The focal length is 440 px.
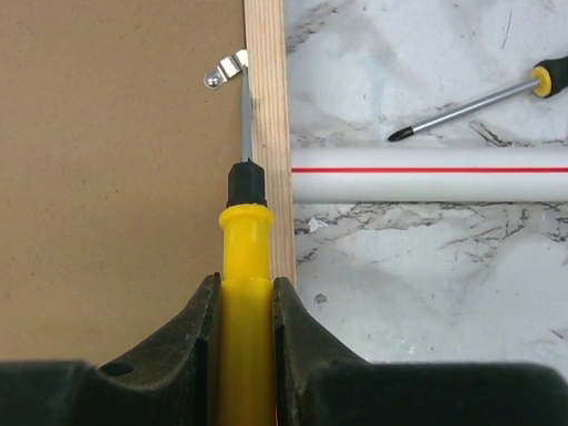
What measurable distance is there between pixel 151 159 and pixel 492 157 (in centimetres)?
14.9

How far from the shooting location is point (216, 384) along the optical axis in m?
0.10

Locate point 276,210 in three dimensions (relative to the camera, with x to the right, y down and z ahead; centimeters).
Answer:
(-0.3, -0.1, 17.4)

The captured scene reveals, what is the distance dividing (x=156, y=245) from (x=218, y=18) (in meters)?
0.10

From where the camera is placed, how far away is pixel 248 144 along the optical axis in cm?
16.4

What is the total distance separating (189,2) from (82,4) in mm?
45

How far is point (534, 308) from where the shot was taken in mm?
218

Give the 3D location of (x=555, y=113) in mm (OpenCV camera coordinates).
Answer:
(134, -49, 219)

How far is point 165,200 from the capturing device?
183 millimetres

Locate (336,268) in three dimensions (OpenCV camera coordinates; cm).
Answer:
(2.6, 2.8, 22.0)

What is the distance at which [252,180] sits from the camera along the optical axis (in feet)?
0.48

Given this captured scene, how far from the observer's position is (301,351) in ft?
0.28

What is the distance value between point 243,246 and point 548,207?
0.551 ft

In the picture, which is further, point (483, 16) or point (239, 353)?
point (483, 16)

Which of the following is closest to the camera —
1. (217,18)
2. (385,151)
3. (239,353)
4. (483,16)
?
(239,353)

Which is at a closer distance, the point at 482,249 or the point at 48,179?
the point at 48,179

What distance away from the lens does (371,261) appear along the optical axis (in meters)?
0.22

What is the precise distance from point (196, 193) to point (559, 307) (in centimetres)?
18.7

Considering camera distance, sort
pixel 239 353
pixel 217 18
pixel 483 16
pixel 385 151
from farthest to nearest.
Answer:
pixel 483 16 > pixel 385 151 > pixel 217 18 > pixel 239 353

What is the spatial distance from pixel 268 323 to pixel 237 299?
0.037 feet

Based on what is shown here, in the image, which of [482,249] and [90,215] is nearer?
[90,215]

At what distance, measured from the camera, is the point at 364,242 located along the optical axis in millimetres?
220

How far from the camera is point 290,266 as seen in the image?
17.7 cm
